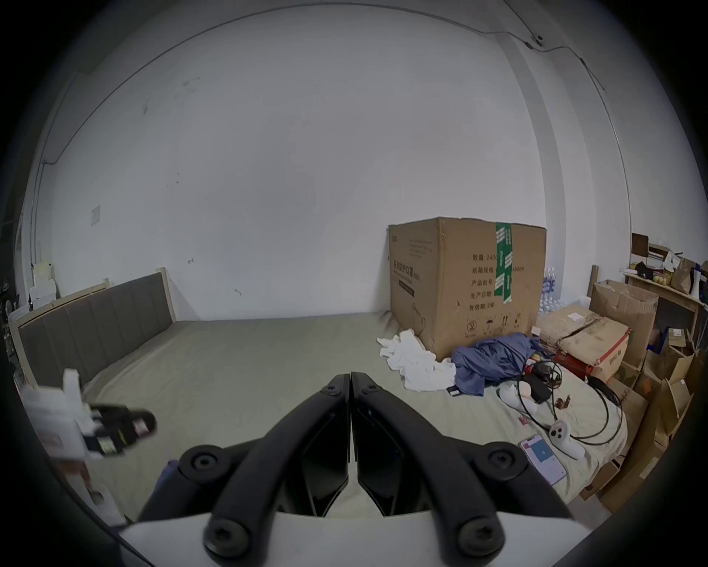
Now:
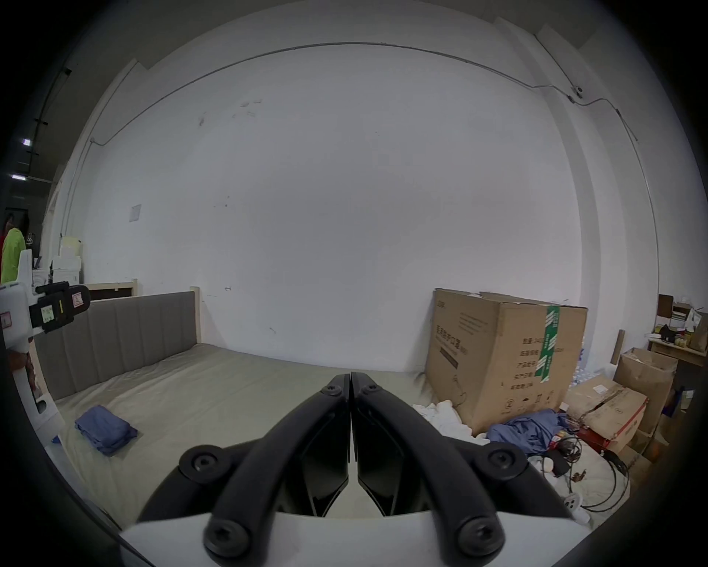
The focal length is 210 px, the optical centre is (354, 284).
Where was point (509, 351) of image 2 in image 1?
[458, 267]
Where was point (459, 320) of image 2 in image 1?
[410, 248]
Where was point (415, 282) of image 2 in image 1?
[367, 221]
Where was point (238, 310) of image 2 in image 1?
[203, 279]
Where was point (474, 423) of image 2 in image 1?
[436, 347]
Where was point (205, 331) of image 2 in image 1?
[177, 308]
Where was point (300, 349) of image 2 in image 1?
[266, 305]
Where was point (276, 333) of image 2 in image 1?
[242, 293]
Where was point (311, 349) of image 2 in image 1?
[277, 303]
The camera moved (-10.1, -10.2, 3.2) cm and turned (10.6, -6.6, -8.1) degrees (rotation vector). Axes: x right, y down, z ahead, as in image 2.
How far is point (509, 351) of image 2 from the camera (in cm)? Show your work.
Match in image 1: (458, 267)
Lens distortion: too large to triangulate
Depth ≈ 51.8 cm
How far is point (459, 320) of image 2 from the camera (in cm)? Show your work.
Match in image 1: (410, 248)
Lens distortion: too large to triangulate
Depth ≈ 79.0 cm
